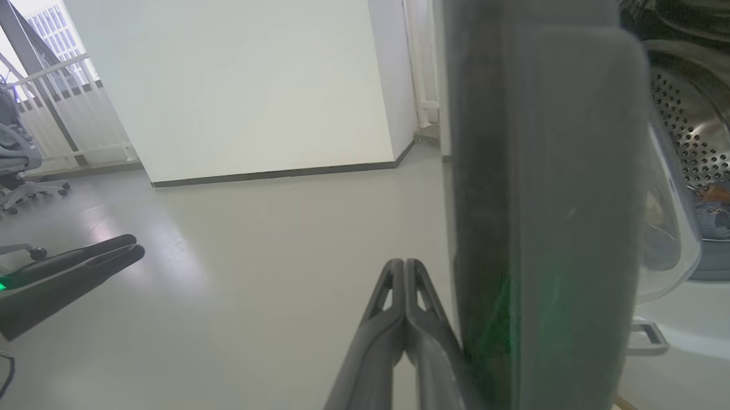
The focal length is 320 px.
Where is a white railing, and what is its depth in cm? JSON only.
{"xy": [67, 82], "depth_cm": 278.3}
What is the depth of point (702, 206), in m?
0.379
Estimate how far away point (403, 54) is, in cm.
205.6
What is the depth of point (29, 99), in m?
2.960
